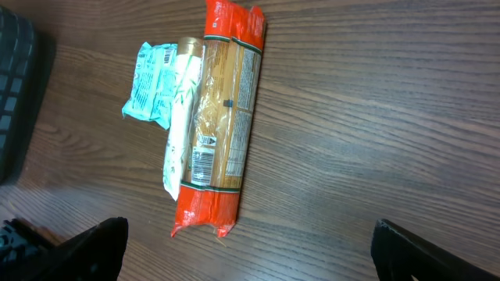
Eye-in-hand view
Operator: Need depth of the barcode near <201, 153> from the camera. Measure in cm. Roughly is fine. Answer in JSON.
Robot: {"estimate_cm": 30}
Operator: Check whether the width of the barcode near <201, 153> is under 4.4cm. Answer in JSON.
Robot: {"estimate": true}
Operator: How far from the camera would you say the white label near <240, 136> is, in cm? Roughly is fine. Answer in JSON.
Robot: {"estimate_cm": 32}
